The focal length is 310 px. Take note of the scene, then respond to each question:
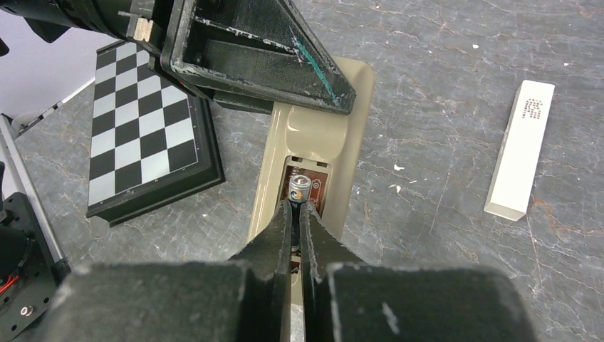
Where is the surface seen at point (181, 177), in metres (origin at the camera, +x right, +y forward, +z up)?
(-0.135, 0.349, -0.006)

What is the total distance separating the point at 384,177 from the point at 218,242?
7.76 inches

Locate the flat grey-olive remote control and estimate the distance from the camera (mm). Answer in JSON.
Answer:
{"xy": [313, 135], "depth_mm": 153}

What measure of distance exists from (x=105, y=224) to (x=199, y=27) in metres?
0.346

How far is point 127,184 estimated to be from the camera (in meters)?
0.360

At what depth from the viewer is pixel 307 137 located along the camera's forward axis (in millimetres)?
153

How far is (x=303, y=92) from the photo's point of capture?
144 millimetres

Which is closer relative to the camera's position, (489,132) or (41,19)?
(41,19)

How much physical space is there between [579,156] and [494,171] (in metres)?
0.084

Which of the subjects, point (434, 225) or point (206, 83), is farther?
point (434, 225)

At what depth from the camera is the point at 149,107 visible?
1.356 feet

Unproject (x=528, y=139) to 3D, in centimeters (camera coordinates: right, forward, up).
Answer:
(22.1, 29.5, 3.2)

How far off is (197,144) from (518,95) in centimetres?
36.0

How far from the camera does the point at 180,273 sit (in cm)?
3.4

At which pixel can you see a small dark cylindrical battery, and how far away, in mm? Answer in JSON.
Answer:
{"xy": [300, 187], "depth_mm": 148}

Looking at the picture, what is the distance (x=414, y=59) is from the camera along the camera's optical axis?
15.84 inches

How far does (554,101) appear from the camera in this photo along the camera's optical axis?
1.096ft

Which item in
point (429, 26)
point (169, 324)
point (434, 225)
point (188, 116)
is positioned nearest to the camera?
point (169, 324)

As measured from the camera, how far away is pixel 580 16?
37.9cm
